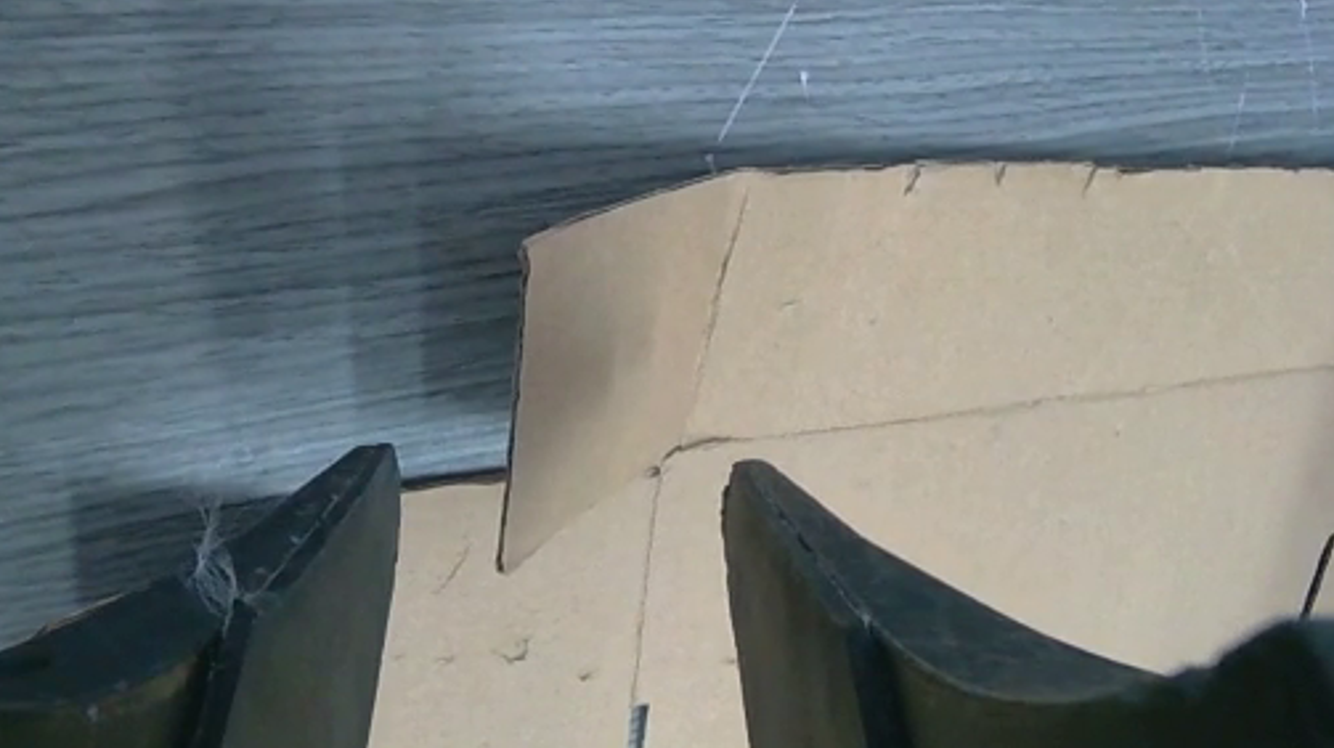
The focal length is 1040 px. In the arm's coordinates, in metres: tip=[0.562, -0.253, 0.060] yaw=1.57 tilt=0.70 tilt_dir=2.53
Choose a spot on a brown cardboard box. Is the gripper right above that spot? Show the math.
Brown cardboard box: pixel (1099, 391)
Going straight down, the gripper lands at: (458, 375)
Error right in the image ~ 0.165 m
Error up in the image ~ -0.028 m
Image right, in the arm's axes = (cos(yaw), sin(yaw)) = (cos(1.57), sin(1.57)) = (0.001, 1.000)
Image up, in the arm's axes = (-sin(yaw), cos(yaw)) = (-1.000, 0.001)
Move = error right * image right + error up * image up = 0.165 * (0.001, 1.000) + (-0.028) * (-1.000, 0.001) = (0.028, 0.165) m
Goal = tip + move = (0.562, -0.253) + (0.028, 0.165) = (0.590, -0.088) m
Distance to move = sqrt(0.028**2 + 0.165**2) = 0.167 m
Lined up (within 0.02 m)? 0.167 >= 0.02, so no
